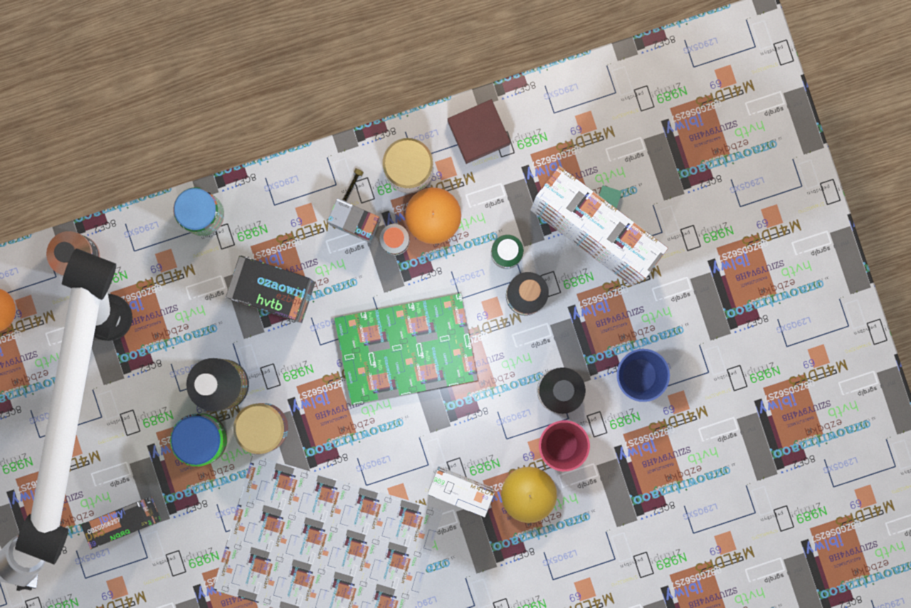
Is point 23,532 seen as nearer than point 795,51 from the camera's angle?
Yes

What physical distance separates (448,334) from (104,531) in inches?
23.18

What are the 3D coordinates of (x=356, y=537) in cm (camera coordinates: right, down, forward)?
(-14.8, 34.9, 407.1)

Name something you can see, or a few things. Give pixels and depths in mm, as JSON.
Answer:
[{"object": "jar", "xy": [198, 211], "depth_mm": 3950}, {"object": "box", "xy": [461, 491], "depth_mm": 3890}]

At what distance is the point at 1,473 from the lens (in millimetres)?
4074

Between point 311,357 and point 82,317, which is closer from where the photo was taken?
point 82,317

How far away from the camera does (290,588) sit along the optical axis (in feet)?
13.35

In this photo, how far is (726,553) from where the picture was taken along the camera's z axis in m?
4.07

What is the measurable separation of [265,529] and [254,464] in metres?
0.10

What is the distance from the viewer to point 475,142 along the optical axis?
4.04 m

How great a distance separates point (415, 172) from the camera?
3.98 meters

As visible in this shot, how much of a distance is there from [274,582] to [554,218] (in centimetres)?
69.4

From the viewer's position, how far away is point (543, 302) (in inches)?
154.89

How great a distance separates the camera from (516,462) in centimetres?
407.5

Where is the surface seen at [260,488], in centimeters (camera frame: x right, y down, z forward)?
(-29.1, 27.5, 407.3)

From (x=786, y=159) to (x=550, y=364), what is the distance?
0.47 m

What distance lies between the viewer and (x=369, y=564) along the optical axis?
13.352ft
